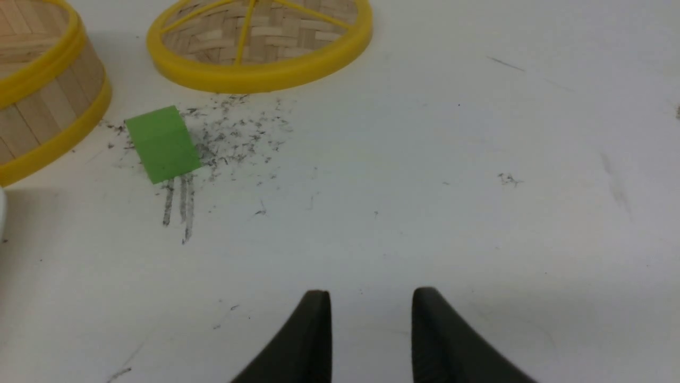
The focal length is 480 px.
If the gripper is at the image centre, which way, right or left, must it move in the image to get away from the green cube at (x=159, y=133)?
A. right
B. left
Answer:
A.
A card covers exactly one half of the image, left or right. Which half must it be if the green cube at (x=159, y=133) is showing?
A. right
B. left
Answer:
A.
